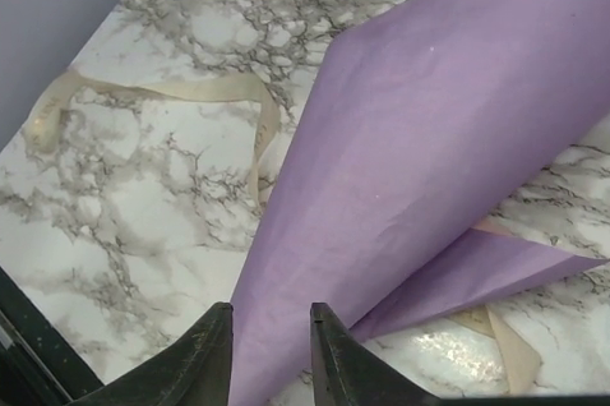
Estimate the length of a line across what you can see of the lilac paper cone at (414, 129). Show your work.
True size ≈ 15.6 cm
Edges: (337, 37), (484, 212)
Size in the image = sqrt((484 - 337)^2 + (212 - 37)^2) = 229 px
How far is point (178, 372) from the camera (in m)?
0.093
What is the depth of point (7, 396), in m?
0.456
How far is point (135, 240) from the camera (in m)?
0.474
